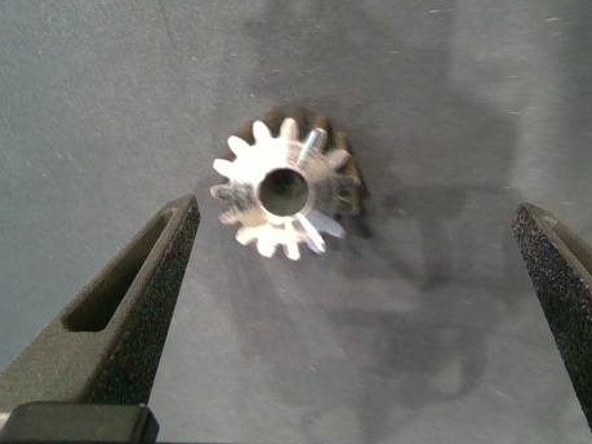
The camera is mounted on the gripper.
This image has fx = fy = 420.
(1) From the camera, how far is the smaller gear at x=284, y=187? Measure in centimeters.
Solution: The camera is 13 cm from the smaller gear at x=284, y=187.
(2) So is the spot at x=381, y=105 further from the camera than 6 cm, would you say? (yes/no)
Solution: Yes.
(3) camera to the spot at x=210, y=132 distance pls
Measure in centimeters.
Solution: The camera is 15 cm from the spot at x=210, y=132.
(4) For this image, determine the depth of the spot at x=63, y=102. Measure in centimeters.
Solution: Its depth is about 15 cm.
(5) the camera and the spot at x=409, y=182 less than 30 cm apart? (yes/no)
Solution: Yes.
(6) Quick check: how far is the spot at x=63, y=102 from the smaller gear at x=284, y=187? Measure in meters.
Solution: About 0.08 m apart.
